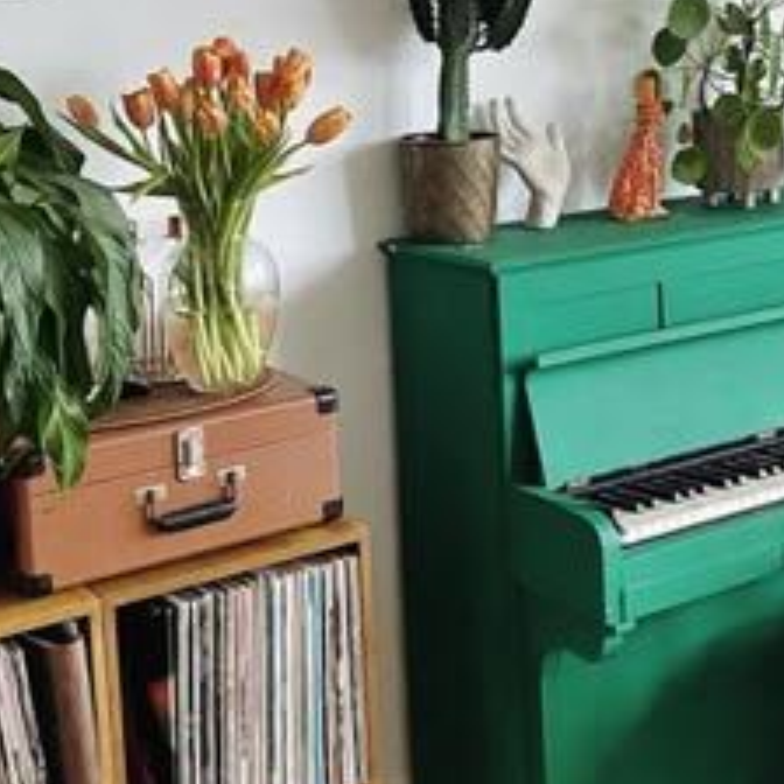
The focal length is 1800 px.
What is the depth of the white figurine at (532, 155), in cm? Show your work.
Edges: (499, 96), (555, 226)
Actual size ~ 21.8 cm
Apparent size = sqrt((555 - 499)**2 + (226 - 96)**2) = 142 px
Distance from the camera = focal length * actual size / apparent size = 1800 * 21.8 / 142 = 276.3 cm
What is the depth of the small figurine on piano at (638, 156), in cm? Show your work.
Edges: (641, 71), (640, 219)
Actual size ~ 23.4 cm
Apparent size = sqrt((641 - 640)**2 + (219 - 71)**2) = 148 px
Distance from the camera = focal length * actual size / apparent size = 1800 * 23.4 / 148 = 284.6 cm
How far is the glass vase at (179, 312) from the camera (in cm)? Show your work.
Edges: (246, 239), (246, 393)
Actual size ~ 19.6 cm
Apparent size = 393 - 239 = 154 px
Distance from the camera = focal length * actual size / apparent size = 1800 * 19.6 / 154 = 229.1 cm
